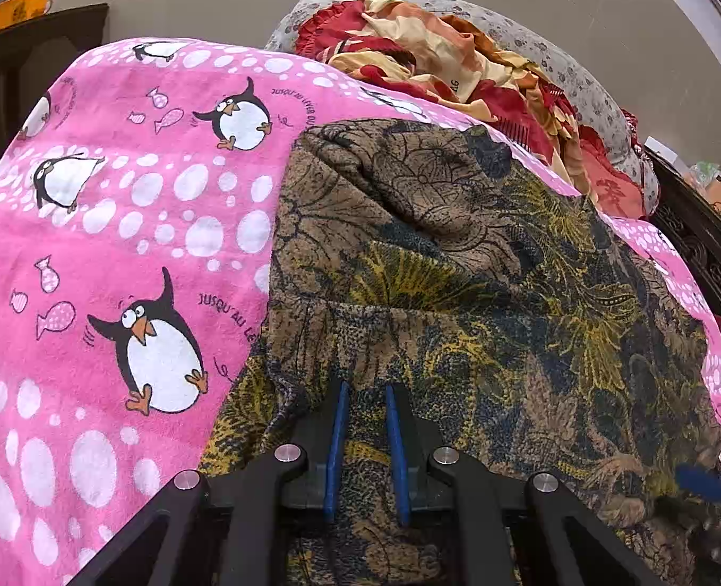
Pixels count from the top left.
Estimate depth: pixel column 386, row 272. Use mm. 129 millimeters.
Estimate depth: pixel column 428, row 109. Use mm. 236 millimeters.
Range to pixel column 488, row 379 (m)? 0.125 meters.
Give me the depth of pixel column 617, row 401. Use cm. 13.2 centimeters.
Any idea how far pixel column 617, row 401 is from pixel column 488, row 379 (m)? 0.093 meters.
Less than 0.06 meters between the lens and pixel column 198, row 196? No.
